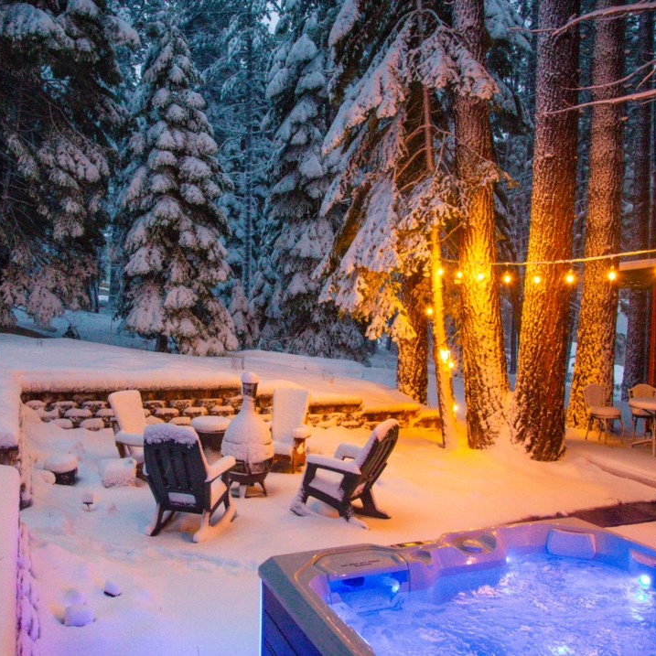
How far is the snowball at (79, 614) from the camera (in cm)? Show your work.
Opposite edges: (63, 616), (94, 616)
Physical span ≈ 17.8 cm
Apparent span = 94 - 63 = 31 px
Focal length ≈ 530 px
Depth = focal length × physical span / apparent span = 530 × 17.8 / 31 = 304.3 cm
